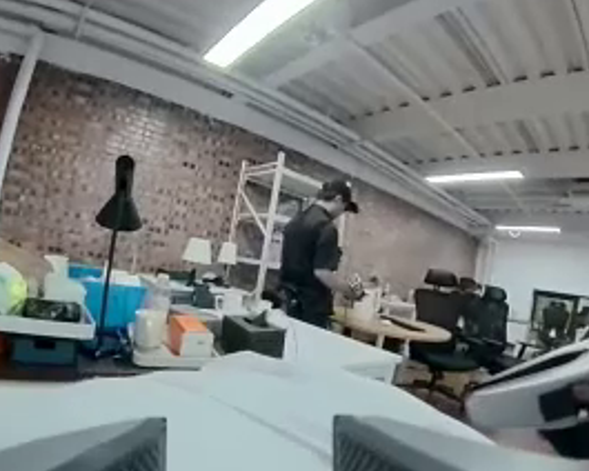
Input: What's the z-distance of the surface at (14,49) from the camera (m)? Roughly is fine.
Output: around 1.97 meters
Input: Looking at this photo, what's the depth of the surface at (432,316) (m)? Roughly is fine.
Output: around 3.14 meters
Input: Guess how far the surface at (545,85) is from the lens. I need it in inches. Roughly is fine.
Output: around 100 inches
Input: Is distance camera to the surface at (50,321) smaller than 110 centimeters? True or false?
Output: true
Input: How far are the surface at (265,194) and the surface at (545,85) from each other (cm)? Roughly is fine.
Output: around 286 centimeters
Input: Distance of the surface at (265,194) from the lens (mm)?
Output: around 3568 millimeters
